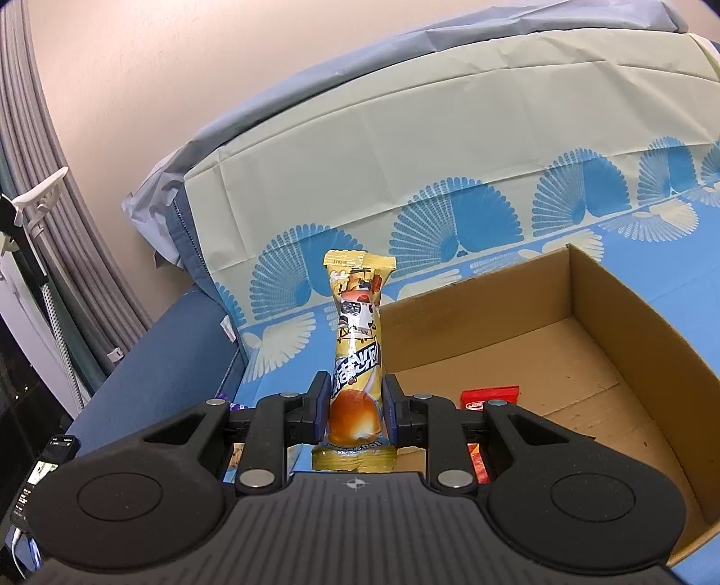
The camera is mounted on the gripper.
Input: depth from camera for the open cardboard box at (x=630, y=315)
(in mm)
Output: In camera coordinates, the open cardboard box at (x=630, y=315) has a depth of 236 mm.
Input: I want to know how far the open cardboard box at (x=630, y=315) is from the tall glossy yellow packet at (x=358, y=347). (in mm)
Output: distance from the open cardboard box at (x=630, y=315) to the tall glossy yellow packet at (x=358, y=347) is roughly 272 mm
Input: Any idea how far pixel (x=431, y=312) is from pixel (x=120, y=153)? (in mm)
Output: The estimated distance from pixel (x=120, y=153) to pixel (x=431, y=312) is 970 mm.
Input: Estimate depth: the tall glossy yellow packet at (x=358, y=347). (in mm)
Output: The distance from the camera to the tall glossy yellow packet at (x=358, y=347) is 141 mm.
Input: I need to know which is nearer the camera, pixel (x=429, y=274) or pixel (x=120, y=153).
Output: Between pixel (x=429, y=274) and pixel (x=120, y=153), the one more in the foreground is pixel (x=429, y=274).
Input: What distance separates pixel (x=431, y=312) from the camera? (in mm)
Output: From the viewpoint of this photo, pixel (x=431, y=312) is 387 mm away.
Input: Who is nearer to the camera, pixel (x=121, y=257) or pixel (x=548, y=236)?
Output: Between pixel (x=121, y=257) and pixel (x=548, y=236), the lens is nearest to pixel (x=548, y=236).
Input: Find the depth of pixel (x=214, y=435). (in mm)
Output: The depth of pixel (x=214, y=435) is 74 mm.
